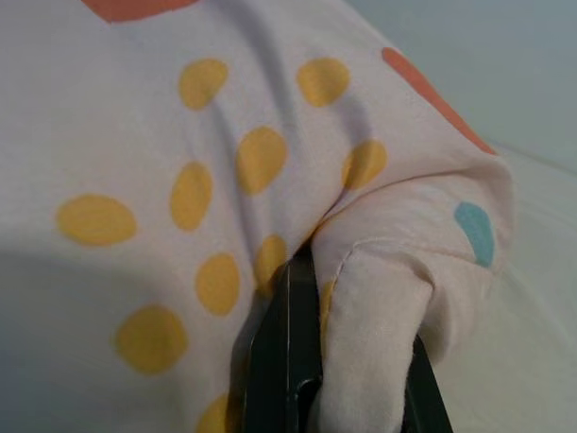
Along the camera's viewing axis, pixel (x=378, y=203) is 9.0 cm out.
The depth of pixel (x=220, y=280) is 8.0 cm.
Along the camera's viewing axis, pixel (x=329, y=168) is 9.2 cm out.
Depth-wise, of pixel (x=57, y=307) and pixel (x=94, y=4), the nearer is pixel (x=57, y=307).
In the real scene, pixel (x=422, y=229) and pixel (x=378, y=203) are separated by 1.2 cm, point to point.
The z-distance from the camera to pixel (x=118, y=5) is 9.0 cm.
